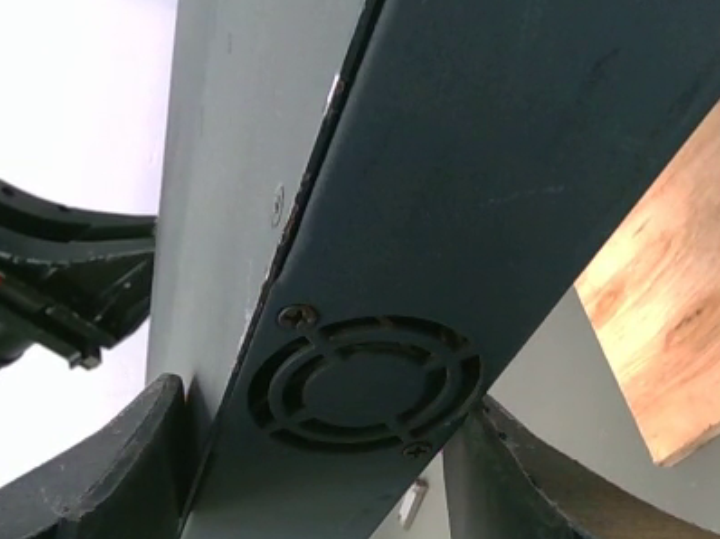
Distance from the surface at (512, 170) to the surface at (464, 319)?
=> ~1 inch
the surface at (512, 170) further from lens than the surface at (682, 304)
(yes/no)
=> no
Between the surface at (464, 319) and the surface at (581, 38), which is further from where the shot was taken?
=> the surface at (464, 319)
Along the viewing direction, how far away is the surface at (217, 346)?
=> ~5 inches
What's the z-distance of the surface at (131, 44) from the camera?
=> ~37 inches
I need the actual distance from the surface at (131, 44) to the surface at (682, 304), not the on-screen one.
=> ~31 inches
